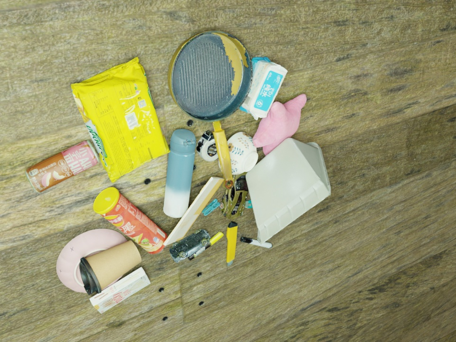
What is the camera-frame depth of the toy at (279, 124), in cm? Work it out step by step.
Opposite edges: (305, 95), (263, 154)
True size across the line of sight ≈ 18.4 cm
Size in the image = √((305 - 263)² + (154 - 95)²) = 72 px
Focal length ≈ 440 px
Distance = focal length · true size / size in the image = 440 · 18.4 / 72 = 112.4 cm
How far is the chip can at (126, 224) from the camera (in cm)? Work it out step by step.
Opposite edges: (99, 193), (162, 250)
True size across the line of sight ≈ 20.7 cm
Size in the image = √((162 - 99)² + (250 - 193)²) = 85 px
Distance = focal length · true size / size in the image = 440 · 20.7 / 85 = 107.2 cm
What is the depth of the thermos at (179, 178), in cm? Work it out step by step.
Opposite edges: (184, 129), (175, 217)
True size across the line of sight ≈ 21.7 cm
Size in the image = √((184 - 175)² + (217 - 129)²) = 88 px
Distance = focal length · true size / size in the image = 440 · 21.7 / 88 = 108.5 cm
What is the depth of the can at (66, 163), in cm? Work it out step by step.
Opposite edges: (30, 182), (94, 150)
True size across the line of sight ≈ 15.3 cm
Size in the image = √((94 - 30)² + (182 - 150)²) = 72 px
Distance = focal length · true size / size in the image = 440 · 15.3 / 72 = 93.5 cm
